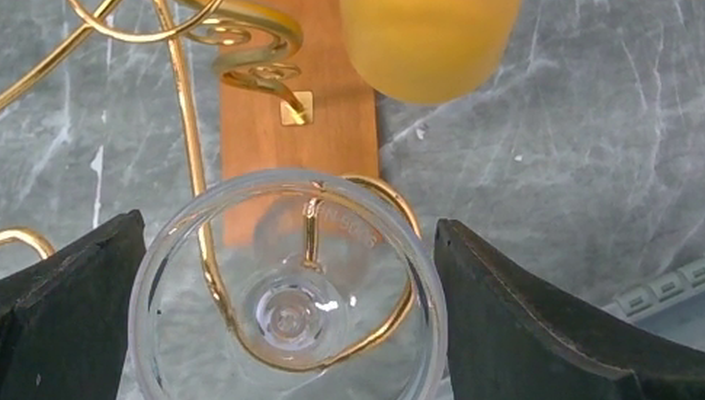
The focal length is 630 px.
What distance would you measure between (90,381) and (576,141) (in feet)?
1.456

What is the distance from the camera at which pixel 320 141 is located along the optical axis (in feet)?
1.572

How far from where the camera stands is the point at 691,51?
490mm

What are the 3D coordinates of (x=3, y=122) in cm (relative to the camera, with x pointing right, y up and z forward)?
(-29.6, 6.5, 51.0)

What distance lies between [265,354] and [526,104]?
389 mm

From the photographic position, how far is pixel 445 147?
19.50 inches

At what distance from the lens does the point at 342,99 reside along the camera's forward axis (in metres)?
0.479

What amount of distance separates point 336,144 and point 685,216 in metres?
0.266

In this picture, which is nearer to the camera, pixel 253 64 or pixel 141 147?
pixel 253 64

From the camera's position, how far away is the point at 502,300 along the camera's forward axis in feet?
0.322

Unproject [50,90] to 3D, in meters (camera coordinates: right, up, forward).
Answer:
(-0.255, 0.092, 0.509)

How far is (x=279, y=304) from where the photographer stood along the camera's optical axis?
15.7 centimetres

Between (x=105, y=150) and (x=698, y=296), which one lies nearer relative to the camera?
(x=698, y=296)

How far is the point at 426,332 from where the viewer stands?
0.499 ft

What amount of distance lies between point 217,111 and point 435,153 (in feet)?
0.582

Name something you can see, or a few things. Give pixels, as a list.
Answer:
- yellow glass (432, 8)
- wine glass (288, 329)

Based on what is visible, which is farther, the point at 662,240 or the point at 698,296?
the point at 662,240

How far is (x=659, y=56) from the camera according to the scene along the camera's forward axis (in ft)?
1.610
